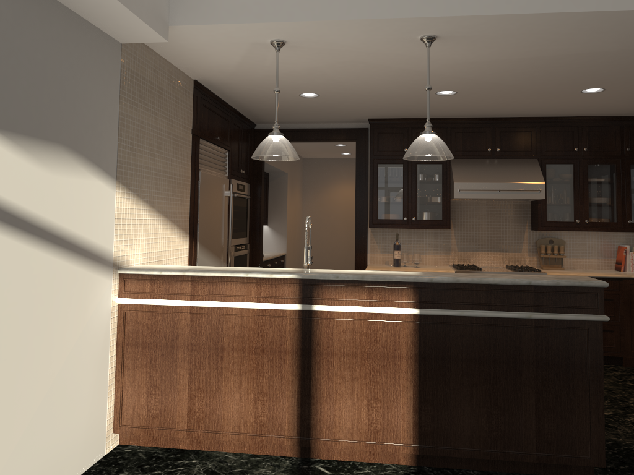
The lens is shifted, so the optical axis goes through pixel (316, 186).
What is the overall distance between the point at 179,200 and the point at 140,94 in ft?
3.31

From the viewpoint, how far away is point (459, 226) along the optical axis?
20.8ft

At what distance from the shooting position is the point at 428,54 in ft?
11.5

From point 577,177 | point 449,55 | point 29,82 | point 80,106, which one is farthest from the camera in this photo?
point 577,177

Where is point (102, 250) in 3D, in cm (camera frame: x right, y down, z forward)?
(-125, 38, 319)

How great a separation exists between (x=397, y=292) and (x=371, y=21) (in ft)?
5.26

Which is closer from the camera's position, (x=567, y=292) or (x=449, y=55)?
(x=567, y=292)

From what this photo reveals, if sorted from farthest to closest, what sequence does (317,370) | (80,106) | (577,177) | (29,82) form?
(577,177), (317,370), (80,106), (29,82)

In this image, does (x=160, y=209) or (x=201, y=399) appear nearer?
(x=201, y=399)

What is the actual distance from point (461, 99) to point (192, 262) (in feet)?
9.57

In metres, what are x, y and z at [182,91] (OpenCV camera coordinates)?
(-1.08, -0.76, 4.41)

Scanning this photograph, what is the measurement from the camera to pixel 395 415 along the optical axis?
312 cm

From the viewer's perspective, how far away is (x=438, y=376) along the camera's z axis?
10.2 ft

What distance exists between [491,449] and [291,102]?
11.7ft

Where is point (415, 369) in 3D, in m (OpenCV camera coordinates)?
(0.56, 1.05, 3.12)

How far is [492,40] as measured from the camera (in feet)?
11.7

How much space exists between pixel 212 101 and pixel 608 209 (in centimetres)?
431

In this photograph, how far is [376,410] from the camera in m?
3.13

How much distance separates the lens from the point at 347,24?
130 inches

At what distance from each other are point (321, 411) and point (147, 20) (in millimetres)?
2447

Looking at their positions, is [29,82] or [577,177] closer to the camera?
[29,82]

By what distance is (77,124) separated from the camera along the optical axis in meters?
2.93

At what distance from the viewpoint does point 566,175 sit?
595cm
